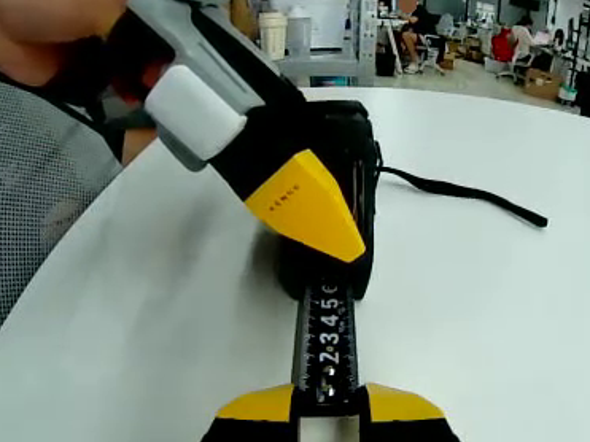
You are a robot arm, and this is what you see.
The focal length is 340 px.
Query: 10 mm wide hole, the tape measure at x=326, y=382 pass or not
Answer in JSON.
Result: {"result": false}
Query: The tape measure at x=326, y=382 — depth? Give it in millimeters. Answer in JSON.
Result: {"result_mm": 114}
